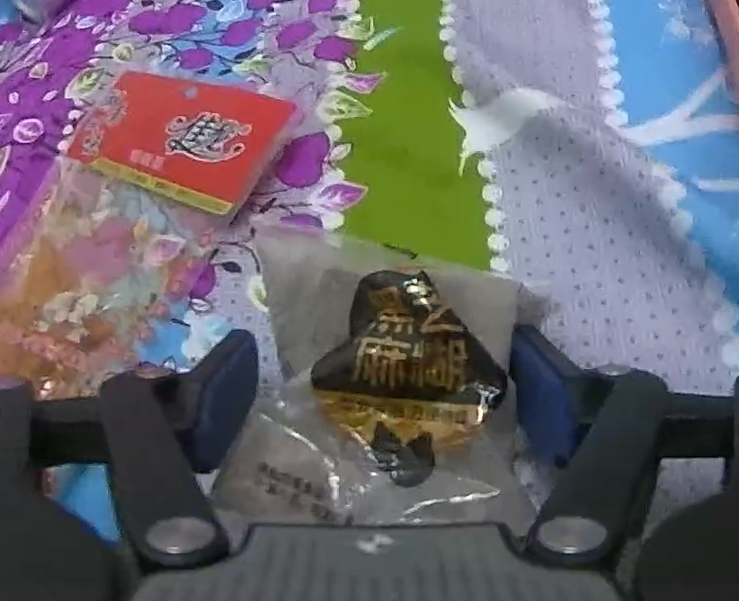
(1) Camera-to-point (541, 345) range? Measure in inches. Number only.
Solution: 4.8
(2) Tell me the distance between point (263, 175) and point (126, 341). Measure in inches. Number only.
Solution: 2.9
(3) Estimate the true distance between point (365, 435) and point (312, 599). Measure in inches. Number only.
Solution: 3.0
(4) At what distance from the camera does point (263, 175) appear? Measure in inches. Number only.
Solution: 9.0
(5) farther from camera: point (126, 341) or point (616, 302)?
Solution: point (126, 341)
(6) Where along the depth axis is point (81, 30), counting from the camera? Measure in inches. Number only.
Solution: 12.8
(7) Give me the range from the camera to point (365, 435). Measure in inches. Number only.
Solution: 5.1
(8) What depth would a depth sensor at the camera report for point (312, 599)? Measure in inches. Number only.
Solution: 2.1
